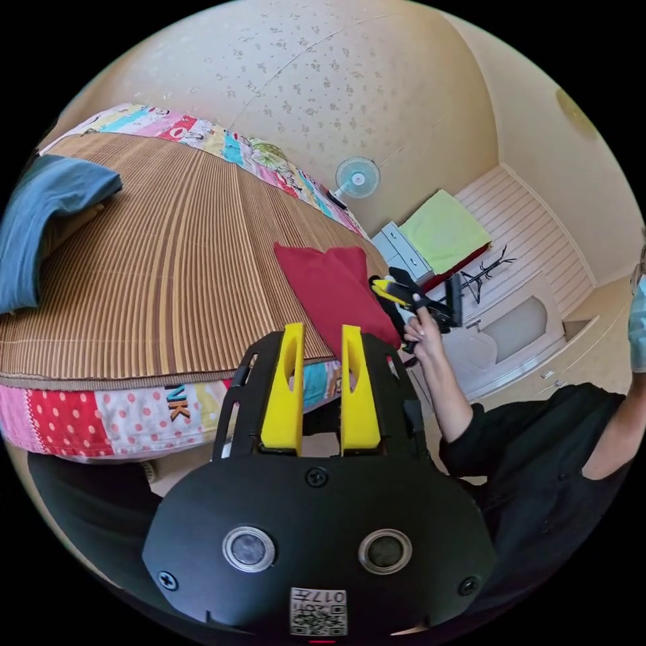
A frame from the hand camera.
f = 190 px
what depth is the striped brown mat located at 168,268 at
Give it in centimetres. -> 21.7 centimeters
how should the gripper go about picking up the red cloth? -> pinch a loose edge or corner gently between the jaws and lift slowly so it doesn't drag the mat along.
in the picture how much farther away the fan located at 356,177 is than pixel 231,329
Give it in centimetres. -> 105.3 centimeters
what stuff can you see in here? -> there's a bed with a striped brown mat, a folded red cloth, some blue fabric, a fan, a green cloth on a white cabinet, a black rack, a door and a person holding a gripper.
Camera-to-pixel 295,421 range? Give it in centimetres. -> 6.8 centimeters
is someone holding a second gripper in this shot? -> yes, a person in black has another black and yellow gripper in their hand.
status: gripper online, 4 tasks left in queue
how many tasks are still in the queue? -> there are 4 tasks left in the queue.
